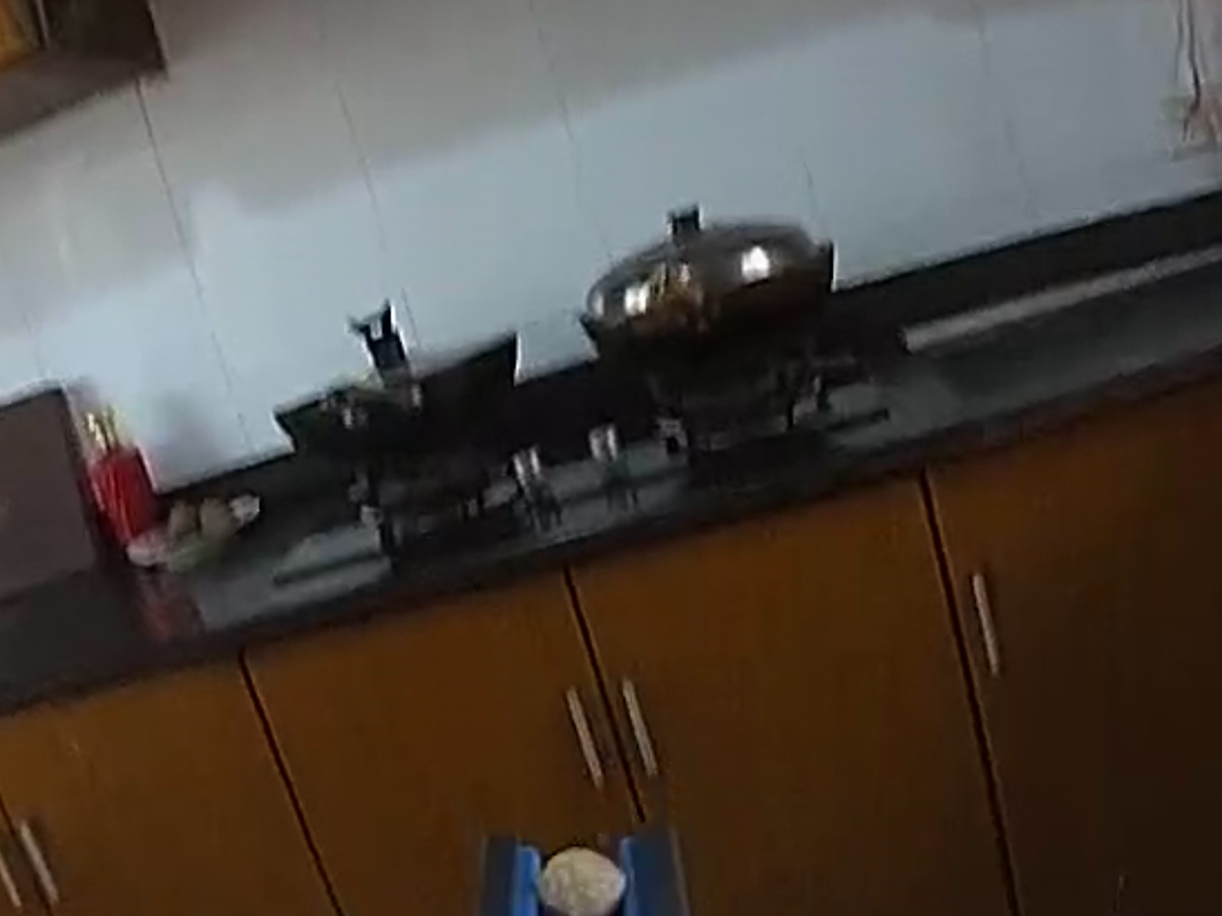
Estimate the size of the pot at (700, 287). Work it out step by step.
True size ≈ 28.5 cm
Edge pixels: (587, 295), (832, 258)
Size in the image = sqrt((832 - 587)^2 + (295 - 258)^2) = 248 px
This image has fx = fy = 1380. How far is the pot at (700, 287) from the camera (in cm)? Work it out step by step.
Depth = focal length * true size / size in the image = 1380 * 28.5 / 248 = 158.6 cm
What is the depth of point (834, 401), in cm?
156.9
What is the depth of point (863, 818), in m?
1.437
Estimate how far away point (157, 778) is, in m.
1.504
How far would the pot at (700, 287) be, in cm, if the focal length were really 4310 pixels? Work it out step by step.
Depth = focal length * true size / size in the image = 4310 * 28.5 / 248 = 495.3 cm
